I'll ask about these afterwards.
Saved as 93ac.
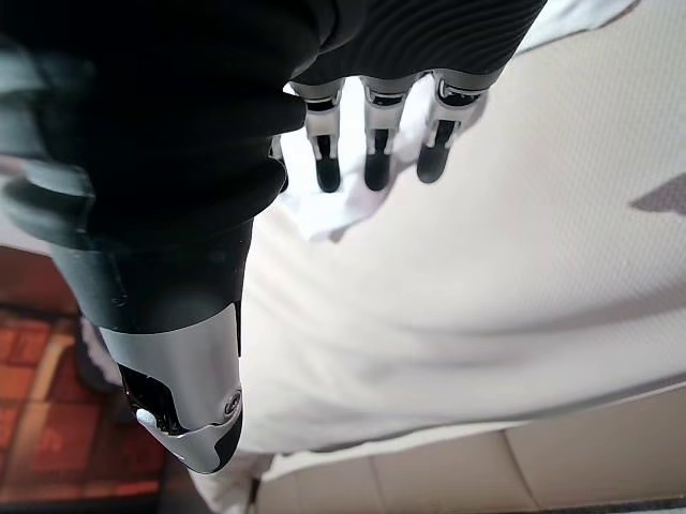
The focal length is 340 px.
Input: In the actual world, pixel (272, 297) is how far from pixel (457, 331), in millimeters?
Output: around 244 mm
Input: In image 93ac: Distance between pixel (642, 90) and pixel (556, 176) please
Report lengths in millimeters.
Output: around 61 mm
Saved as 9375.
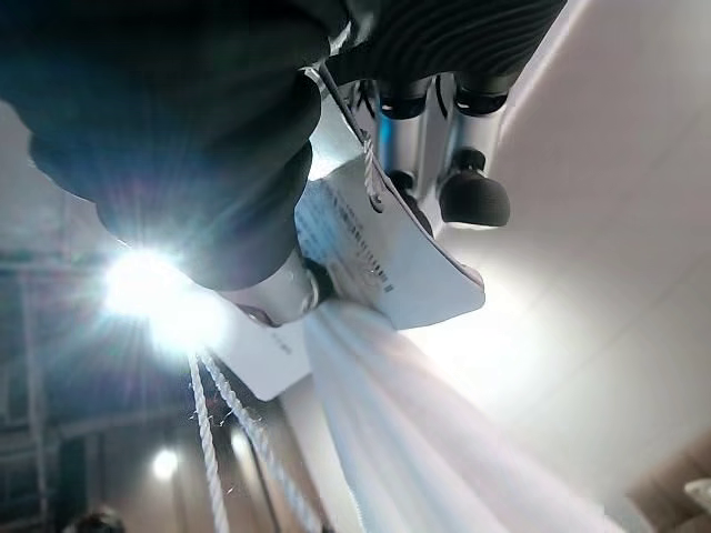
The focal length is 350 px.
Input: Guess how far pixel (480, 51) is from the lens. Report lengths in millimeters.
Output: around 76 mm
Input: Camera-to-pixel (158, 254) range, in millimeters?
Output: around 85 mm
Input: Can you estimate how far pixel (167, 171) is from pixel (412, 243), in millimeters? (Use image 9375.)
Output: around 83 mm
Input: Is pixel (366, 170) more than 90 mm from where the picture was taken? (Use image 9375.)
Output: yep
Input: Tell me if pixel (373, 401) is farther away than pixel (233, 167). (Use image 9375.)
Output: yep
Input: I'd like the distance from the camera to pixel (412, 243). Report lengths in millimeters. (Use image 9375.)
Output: around 124 mm
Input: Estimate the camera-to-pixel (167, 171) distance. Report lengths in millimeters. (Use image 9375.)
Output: around 66 mm
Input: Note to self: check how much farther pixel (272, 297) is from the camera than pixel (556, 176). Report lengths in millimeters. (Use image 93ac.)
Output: around 226 mm
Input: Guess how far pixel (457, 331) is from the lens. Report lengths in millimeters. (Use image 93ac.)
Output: around 307 mm
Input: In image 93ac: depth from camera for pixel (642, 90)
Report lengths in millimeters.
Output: around 194 mm
